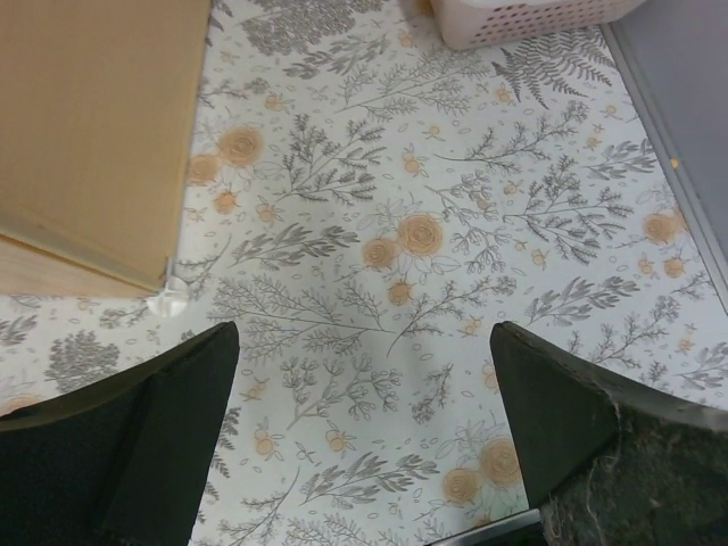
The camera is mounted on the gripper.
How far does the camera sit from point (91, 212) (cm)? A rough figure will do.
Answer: 25 cm
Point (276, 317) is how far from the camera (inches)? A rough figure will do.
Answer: 15 in
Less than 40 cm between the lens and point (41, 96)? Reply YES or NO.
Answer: YES
